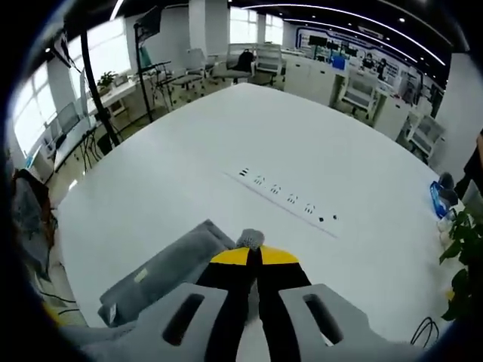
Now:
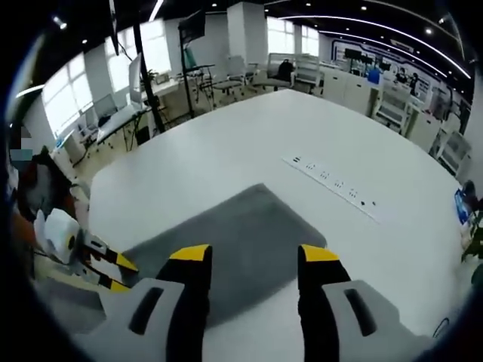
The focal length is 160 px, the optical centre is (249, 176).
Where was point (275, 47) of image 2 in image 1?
[237, 37]
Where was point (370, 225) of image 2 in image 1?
[329, 244]
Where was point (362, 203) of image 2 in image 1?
[320, 219]
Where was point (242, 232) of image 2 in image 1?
[188, 265]
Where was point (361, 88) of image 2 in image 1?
[325, 75]
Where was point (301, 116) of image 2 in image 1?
[254, 115]
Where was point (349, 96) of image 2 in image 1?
[313, 82]
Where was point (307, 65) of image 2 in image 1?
[269, 53]
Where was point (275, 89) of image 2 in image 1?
[235, 81]
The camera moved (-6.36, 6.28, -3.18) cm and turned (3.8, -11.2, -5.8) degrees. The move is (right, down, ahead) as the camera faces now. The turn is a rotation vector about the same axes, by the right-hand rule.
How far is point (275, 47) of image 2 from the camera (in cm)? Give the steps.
In image 1: (237, 37)
Lens distortion: too large to triangulate
Estimated depth ≈ 384.0 cm
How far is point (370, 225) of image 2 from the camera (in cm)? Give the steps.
In image 1: (329, 244)
Lens distortion: too large to triangulate
Estimated depth ≈ 24.9 cm
